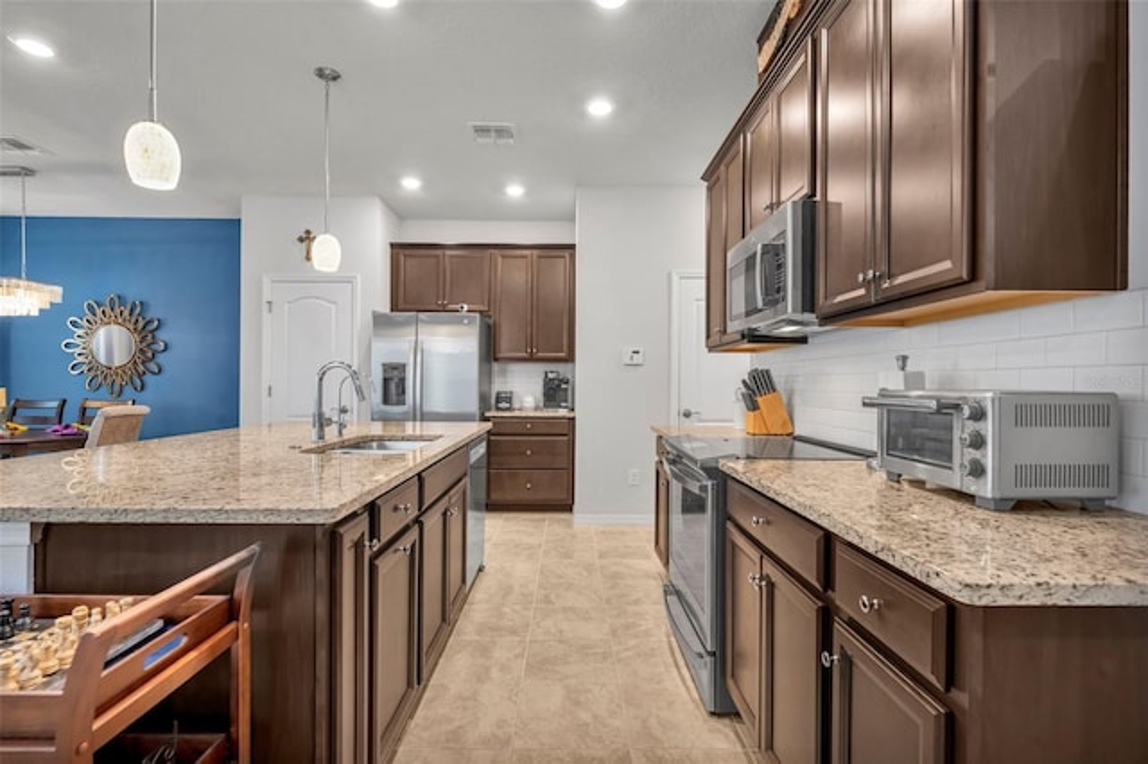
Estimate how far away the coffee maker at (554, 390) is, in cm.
565.2
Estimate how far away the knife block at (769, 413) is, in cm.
298.4
